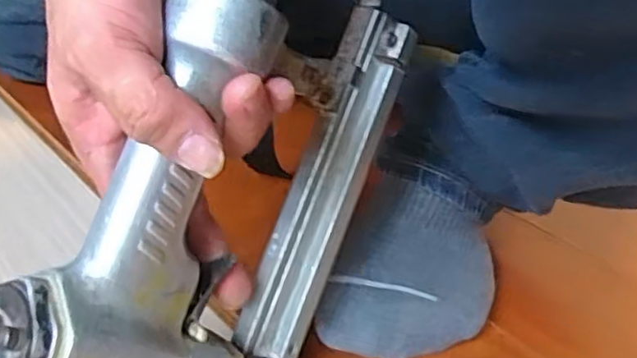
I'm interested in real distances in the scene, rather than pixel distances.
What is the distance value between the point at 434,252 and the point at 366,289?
5.1cm

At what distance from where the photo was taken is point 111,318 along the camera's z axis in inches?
9.48

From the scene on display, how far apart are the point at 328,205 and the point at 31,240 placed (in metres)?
0.246

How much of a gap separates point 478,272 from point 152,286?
0.711ft

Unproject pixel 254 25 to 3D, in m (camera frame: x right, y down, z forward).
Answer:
(-0.025, -0.060, 0.245)

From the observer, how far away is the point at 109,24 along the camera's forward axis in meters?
0.227

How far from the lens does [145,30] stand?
234mm

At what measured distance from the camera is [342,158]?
1.081 ft

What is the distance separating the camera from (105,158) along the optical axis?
26.1cm

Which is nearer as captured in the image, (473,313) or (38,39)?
(473,313)

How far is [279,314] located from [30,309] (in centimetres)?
13.4

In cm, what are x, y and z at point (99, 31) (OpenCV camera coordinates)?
(-7.9, -5.4, 22.6)

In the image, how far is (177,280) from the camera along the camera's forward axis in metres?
0.270

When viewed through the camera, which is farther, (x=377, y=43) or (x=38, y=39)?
(x=38, y=39)

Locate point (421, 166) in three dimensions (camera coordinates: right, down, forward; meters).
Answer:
(0.065, -0.009, 0.409)

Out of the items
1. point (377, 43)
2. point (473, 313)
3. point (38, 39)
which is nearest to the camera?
point (377, 43)

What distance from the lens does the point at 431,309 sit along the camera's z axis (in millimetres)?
369

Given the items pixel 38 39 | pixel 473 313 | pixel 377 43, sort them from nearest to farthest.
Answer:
pixel 377 43
pixel 473 313
pixel 38 39

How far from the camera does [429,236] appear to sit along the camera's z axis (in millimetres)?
394

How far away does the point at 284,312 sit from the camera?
328 mm

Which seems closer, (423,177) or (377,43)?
(377,43)

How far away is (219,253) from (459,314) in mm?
152

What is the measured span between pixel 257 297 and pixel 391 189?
124mm
